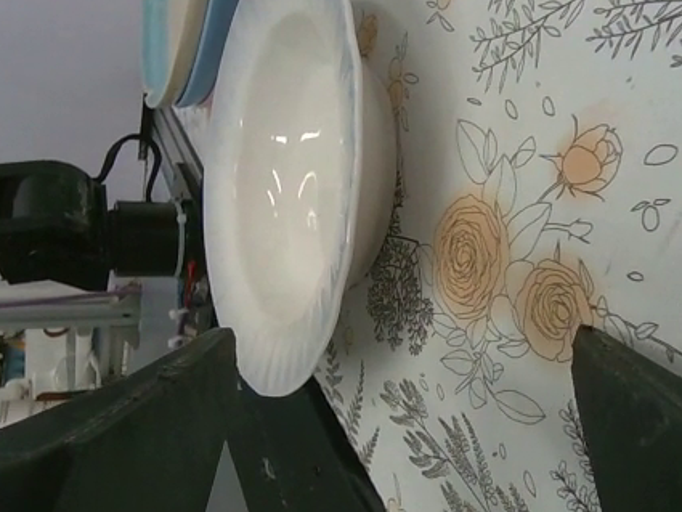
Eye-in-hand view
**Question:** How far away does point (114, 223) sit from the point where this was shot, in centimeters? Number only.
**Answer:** 50.2

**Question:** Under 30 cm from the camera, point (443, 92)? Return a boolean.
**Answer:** true

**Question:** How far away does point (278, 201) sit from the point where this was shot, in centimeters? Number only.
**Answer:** 31.7

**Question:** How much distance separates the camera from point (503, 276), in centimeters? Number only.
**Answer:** 17.9

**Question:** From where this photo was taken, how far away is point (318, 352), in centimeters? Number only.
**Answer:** 20.9

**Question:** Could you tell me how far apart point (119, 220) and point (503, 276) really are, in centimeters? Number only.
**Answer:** 39.1

